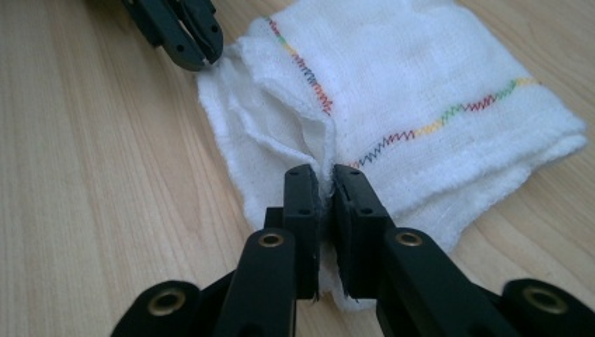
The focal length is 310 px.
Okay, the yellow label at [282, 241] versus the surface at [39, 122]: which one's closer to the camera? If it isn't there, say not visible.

not visible

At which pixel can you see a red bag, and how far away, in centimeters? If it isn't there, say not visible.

not visible

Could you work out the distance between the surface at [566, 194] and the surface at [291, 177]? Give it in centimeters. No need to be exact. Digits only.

13

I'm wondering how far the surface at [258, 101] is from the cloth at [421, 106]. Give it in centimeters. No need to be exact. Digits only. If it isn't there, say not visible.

6

